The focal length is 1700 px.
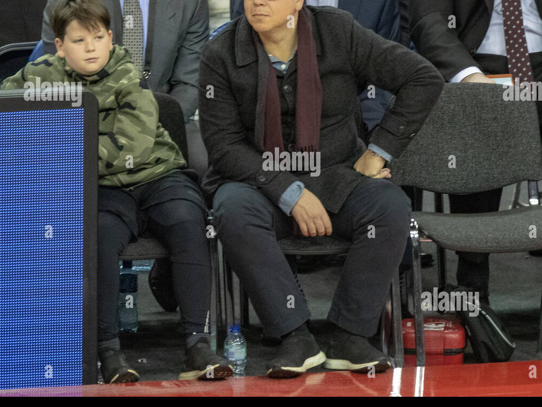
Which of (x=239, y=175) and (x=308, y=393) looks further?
(x=239, y=175)

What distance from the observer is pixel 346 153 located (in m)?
5.79

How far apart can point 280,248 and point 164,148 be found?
2.38 feet

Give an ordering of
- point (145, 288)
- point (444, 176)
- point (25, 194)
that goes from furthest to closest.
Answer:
point (145, 288), point (444, 176), point (25, 194)

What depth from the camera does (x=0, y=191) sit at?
385 cm

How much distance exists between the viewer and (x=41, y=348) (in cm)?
384

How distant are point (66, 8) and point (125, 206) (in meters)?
0.67

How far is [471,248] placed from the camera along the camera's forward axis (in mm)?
5549

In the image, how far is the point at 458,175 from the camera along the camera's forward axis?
649 centimetres

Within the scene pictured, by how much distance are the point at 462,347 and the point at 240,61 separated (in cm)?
122

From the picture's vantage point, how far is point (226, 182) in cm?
563

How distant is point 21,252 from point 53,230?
0.09m

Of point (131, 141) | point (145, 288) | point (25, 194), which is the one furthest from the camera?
point (145, 288)

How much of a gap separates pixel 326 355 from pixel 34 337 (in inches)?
63.8

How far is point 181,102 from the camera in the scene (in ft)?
22.2

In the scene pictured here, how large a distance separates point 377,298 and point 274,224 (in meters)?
0.47

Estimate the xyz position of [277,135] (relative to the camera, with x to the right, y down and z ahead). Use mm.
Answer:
(22, -222, 5549)

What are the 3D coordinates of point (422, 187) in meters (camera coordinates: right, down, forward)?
(0.58, -0.06, 6.48)

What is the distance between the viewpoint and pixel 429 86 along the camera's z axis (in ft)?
18.5

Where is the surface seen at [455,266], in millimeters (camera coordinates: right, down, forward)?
(919, 312, 8438)

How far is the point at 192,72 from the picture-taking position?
703cm

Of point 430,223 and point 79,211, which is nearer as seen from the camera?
point 79,211

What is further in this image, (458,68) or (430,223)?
(458,68)
